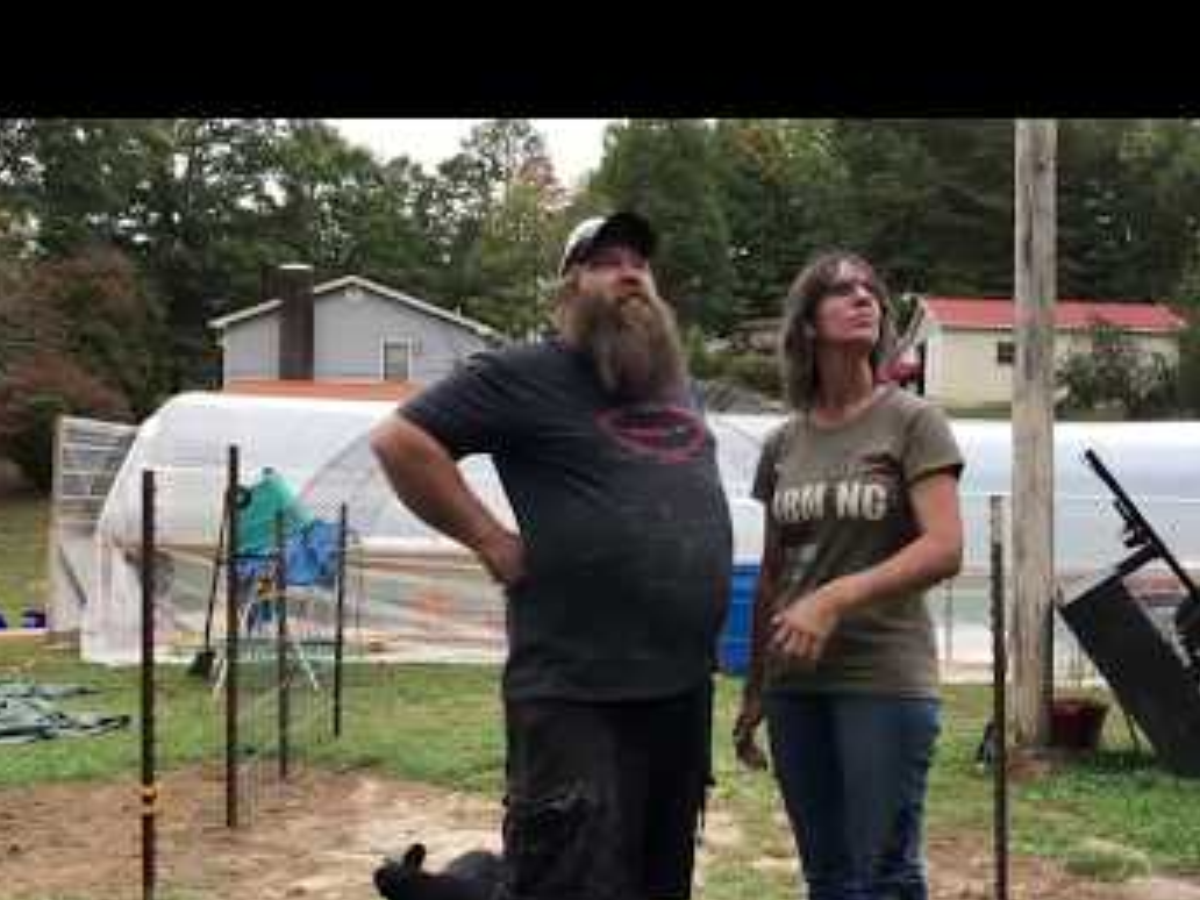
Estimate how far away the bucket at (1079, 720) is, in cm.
780.5
